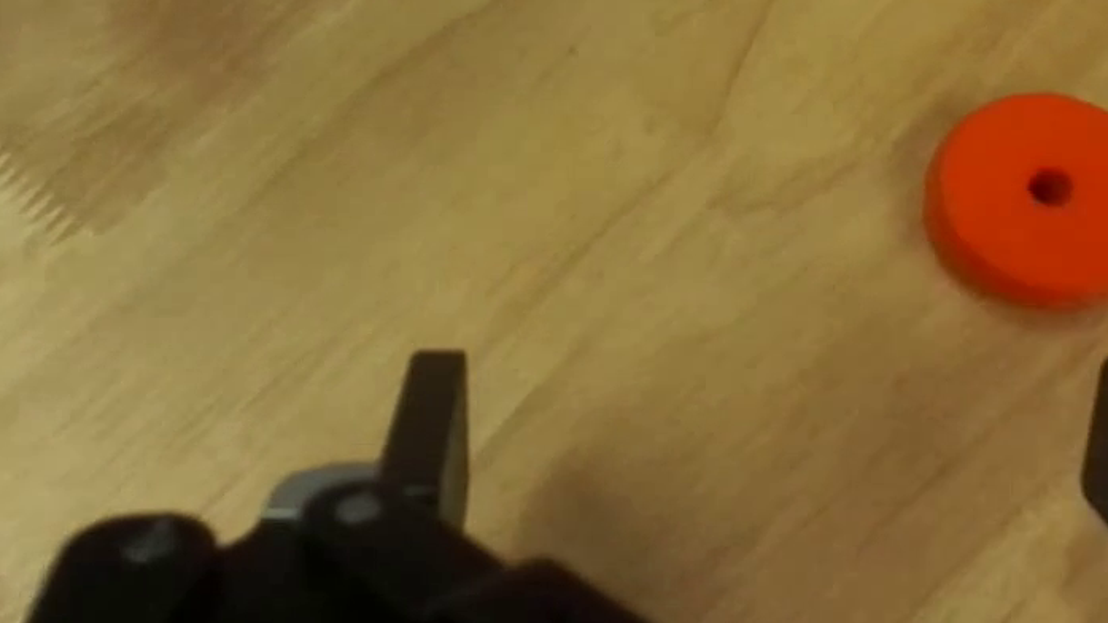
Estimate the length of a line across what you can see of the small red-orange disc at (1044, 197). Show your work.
Real size ≈ 3.6 cm
Opposite edges: (1044, 94), (1044, 305)
Apparent size = 305 - 94 = 211 px
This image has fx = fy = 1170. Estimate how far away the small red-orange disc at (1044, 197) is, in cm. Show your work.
Depth = focal length · real size / apparent size = 1170 · 3.6 / 211 = 20.0 cm
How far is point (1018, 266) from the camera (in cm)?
18.5
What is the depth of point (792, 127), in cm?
20.7
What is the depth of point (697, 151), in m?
0.21
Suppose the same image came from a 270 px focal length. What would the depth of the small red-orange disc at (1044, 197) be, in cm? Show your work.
Depth = focal length · real size / apparent size = 270 · 3.6 / 211 = 4.6 cm
